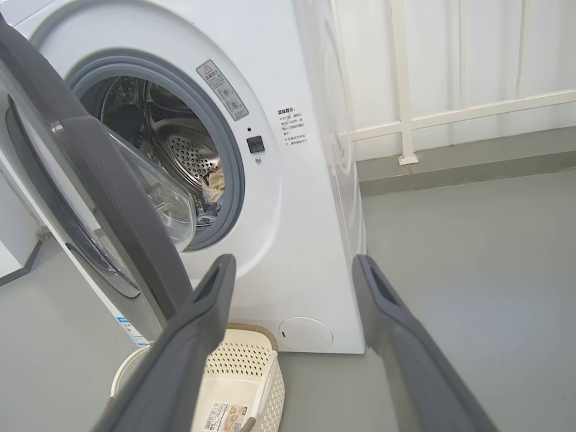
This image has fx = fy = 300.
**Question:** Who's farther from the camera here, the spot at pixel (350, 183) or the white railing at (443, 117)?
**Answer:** The white railing at (443, 117) sits farther back.

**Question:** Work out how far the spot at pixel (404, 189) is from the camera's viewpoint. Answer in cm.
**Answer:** 112.6 cm or so.

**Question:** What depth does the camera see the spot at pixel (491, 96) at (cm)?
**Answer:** Around 102.3 cm.

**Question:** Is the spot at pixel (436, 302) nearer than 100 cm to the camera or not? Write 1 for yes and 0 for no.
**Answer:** 1

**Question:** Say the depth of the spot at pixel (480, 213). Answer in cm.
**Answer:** Somewhere near 89.9 cm.

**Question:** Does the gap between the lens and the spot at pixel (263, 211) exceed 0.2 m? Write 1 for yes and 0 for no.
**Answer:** 1

